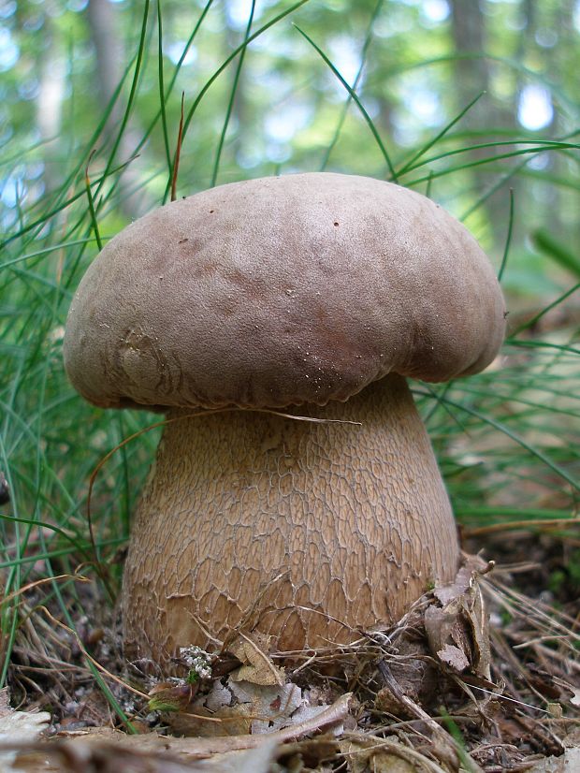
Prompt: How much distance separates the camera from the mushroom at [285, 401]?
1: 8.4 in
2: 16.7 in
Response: 1

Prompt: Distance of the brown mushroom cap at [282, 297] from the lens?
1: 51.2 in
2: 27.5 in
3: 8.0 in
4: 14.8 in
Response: 3

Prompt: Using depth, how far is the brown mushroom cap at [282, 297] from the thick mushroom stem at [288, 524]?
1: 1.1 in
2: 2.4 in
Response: 2

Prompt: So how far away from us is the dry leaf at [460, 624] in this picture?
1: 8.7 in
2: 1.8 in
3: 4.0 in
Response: 1

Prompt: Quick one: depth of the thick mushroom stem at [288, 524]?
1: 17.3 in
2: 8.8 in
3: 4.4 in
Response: 2

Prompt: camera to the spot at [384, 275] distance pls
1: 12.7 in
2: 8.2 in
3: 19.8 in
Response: 2

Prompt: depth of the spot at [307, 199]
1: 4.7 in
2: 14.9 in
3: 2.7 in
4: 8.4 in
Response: 4

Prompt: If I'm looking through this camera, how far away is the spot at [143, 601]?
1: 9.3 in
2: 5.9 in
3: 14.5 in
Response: 1

